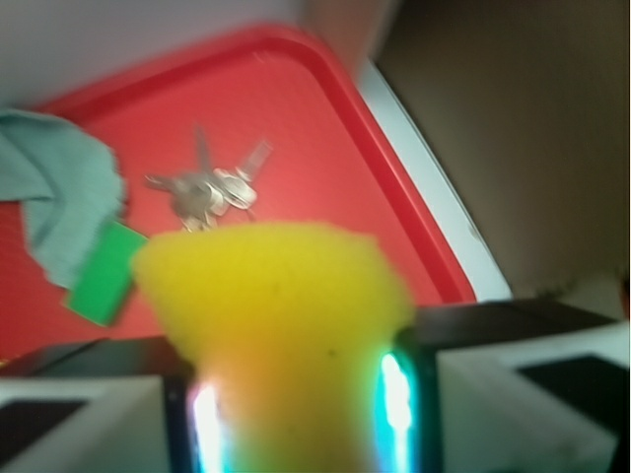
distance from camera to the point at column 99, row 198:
0.215 m
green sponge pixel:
column 102, row 286
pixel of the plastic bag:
not in view
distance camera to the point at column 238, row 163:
0.242 m
